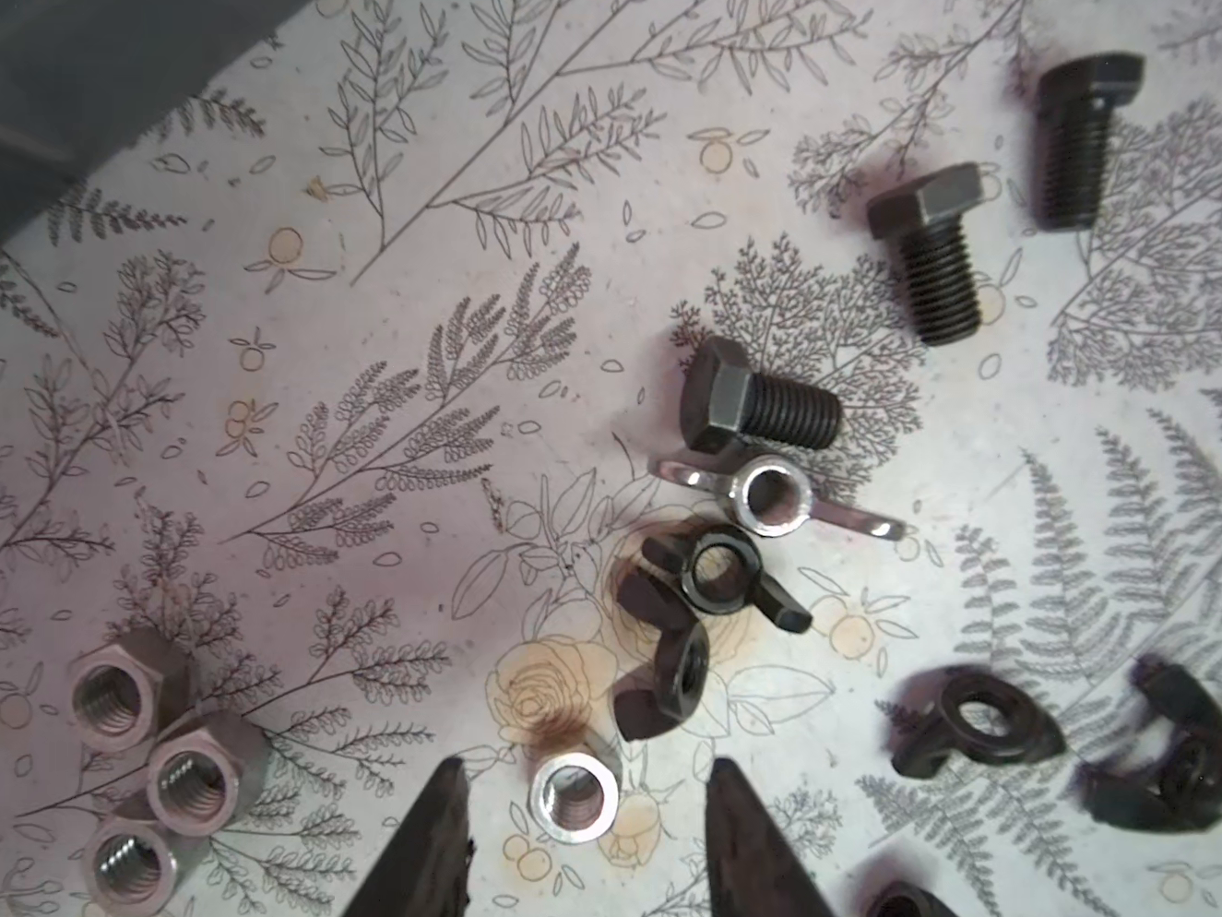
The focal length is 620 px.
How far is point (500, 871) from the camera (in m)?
0.161
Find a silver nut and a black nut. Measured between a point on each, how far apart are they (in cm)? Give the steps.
Silver nut: pixel (138, 862), depth: about 15.5 cm
Black nut: pixel (907, 911), depth: about 15.3 cm
Difference across the image: about 19.1 cm
Depth difference = 15.5 - 15.3 = 0.2 cm
Total distance = sqrt(difference across the image^2 + depth difference^2) = sqrt(19.1^2 + 0.2^2) = 19.1 cm
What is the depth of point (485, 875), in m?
0.161
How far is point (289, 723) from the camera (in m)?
0.161
